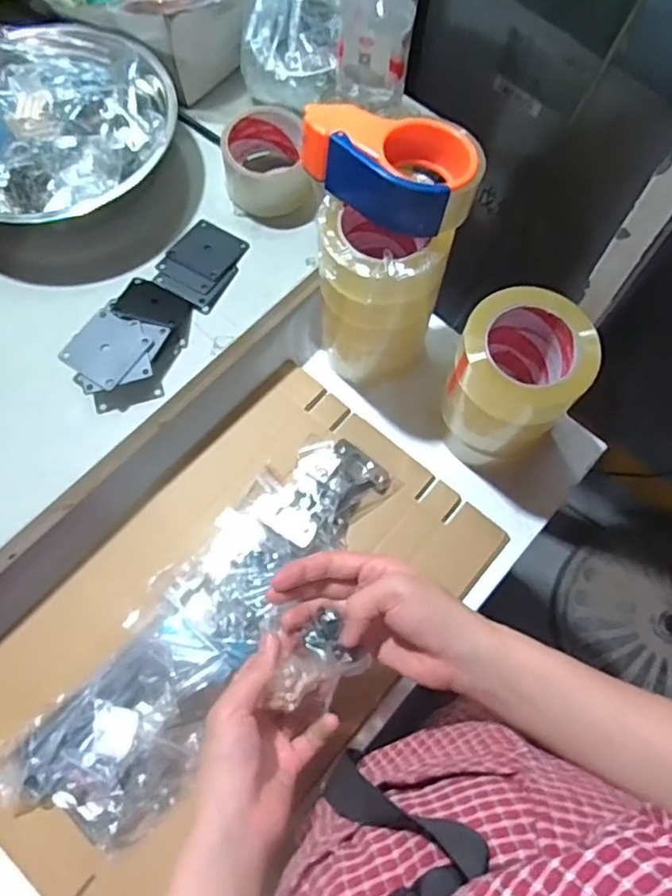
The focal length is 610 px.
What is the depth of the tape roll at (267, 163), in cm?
62.1
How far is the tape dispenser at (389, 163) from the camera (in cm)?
49.0
